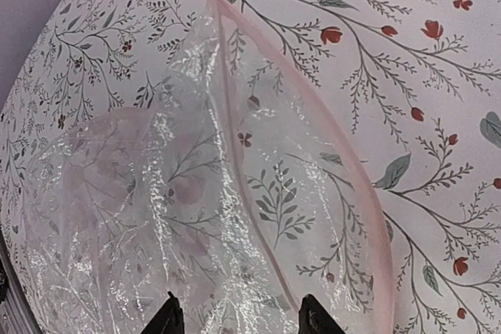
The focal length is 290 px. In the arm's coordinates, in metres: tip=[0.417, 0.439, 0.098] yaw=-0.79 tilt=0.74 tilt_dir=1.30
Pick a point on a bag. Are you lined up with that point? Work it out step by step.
Bag: pixel (226, 196)
Where the gripper would land if it went straight down: (296, 265)
Gap right in the picture ≈ -0.048 m
Gap up in the picture ≈ 0.047 m
Picture right, in the arm's axes = (cos(yaw), sin(yaw)) = (cos(-0.79), sin(-0.79)) = (0.704, -0.710)
Picture up, in the arm's axes = (-sin(yaw), cos(yaw)) = (0.710, 0.704)
Move = gap right · picture right + gap up · picture up = -0.048 · (0.704, -0.710) + 0.047 · (0.710, 0.704) = (0.000, 0.067) m
Target = tip + move = (0.417, 0.439) + (0.000, 0.067) = (0.417, 0.506) m
Distance to move = √(0.000² + 0.067²) = 0.067 m
Lined up (within 0.02 m)? 0.067 ≥ 0.02, so no
